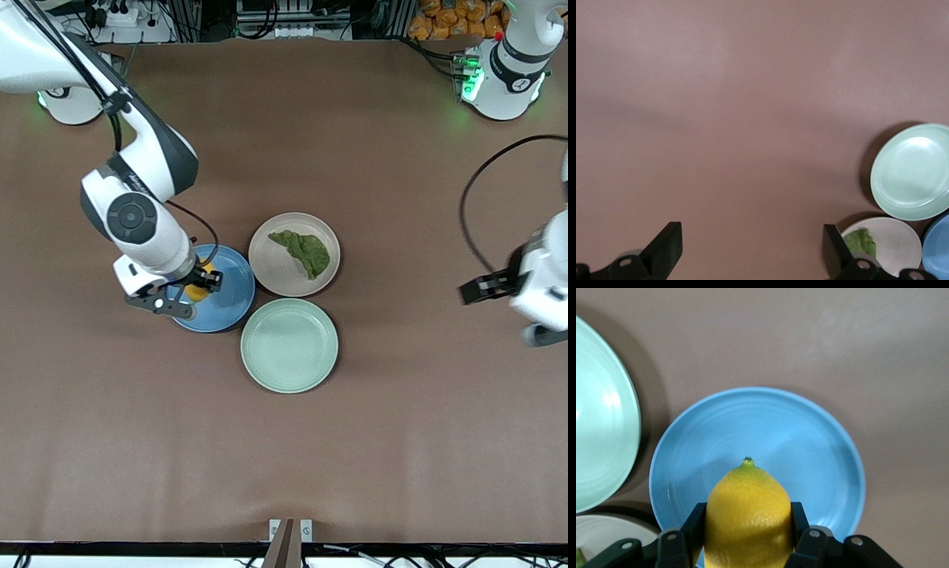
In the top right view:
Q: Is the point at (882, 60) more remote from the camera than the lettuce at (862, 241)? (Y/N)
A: N.
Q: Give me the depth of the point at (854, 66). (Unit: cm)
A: 43.0 centimetres.
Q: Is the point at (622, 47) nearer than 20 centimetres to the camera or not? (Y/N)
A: N.
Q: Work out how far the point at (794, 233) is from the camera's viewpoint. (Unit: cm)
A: 50.7 centimetres.
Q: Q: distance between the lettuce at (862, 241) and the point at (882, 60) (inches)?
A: 14.2 inches.
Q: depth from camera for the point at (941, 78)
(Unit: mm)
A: 435 millimetres.
